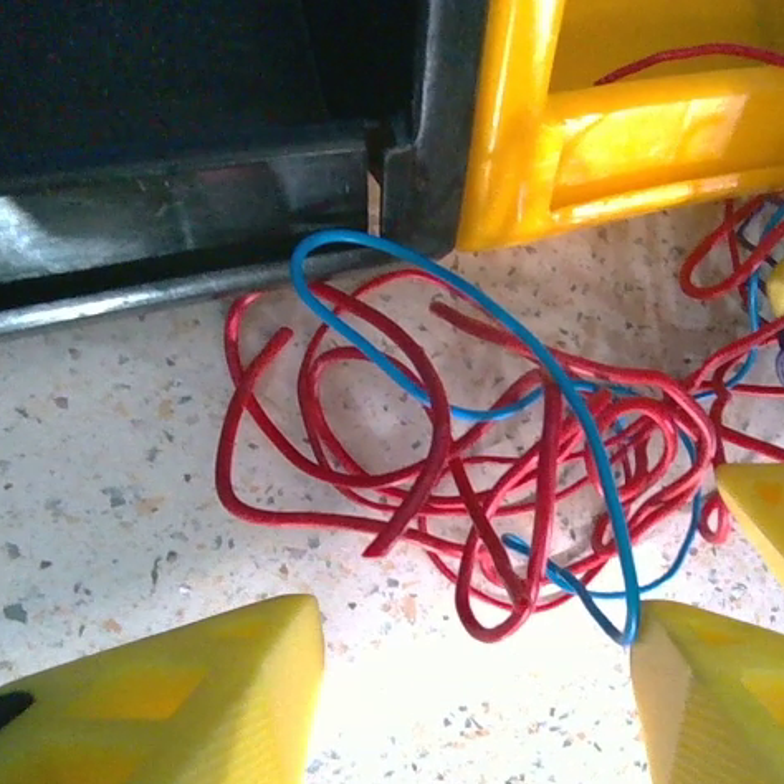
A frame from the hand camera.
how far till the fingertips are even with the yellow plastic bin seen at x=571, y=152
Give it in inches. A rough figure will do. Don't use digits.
two inches
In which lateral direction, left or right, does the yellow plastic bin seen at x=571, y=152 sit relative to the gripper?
right
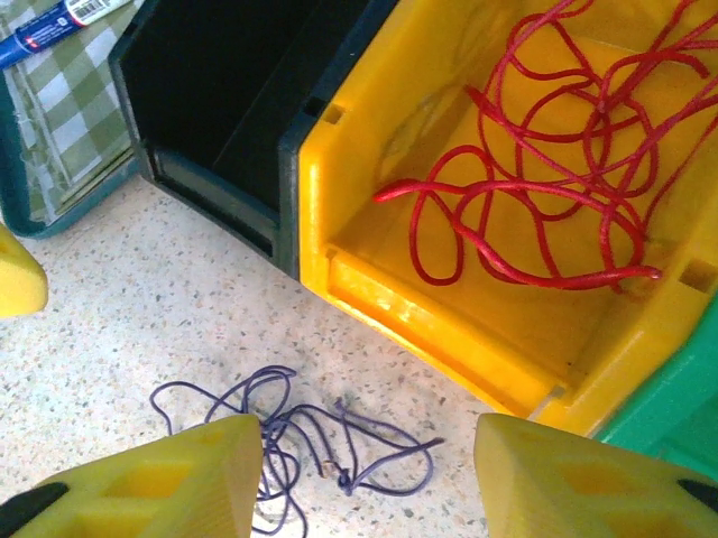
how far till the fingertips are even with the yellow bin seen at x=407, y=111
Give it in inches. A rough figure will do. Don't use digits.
four inches
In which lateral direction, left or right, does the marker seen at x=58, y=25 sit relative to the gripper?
left
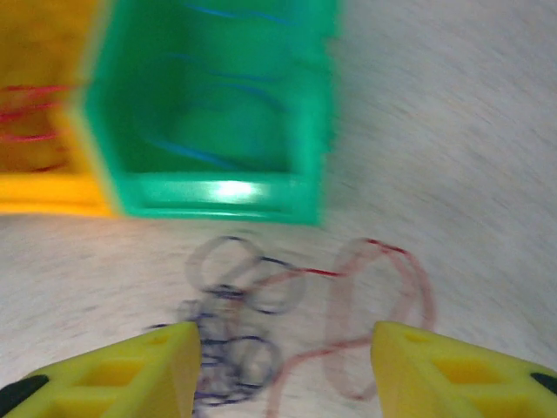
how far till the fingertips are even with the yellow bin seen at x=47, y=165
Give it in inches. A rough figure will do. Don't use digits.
seven inches
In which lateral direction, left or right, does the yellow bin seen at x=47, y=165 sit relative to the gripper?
left
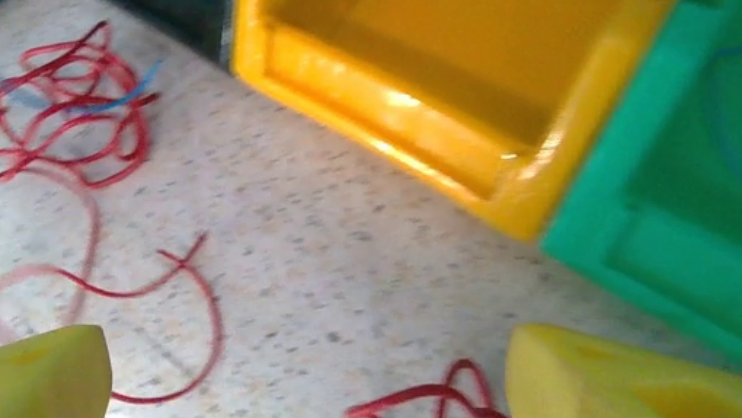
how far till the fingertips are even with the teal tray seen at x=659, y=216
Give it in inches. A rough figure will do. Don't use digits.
two inches
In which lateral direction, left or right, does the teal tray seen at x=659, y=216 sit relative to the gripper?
right
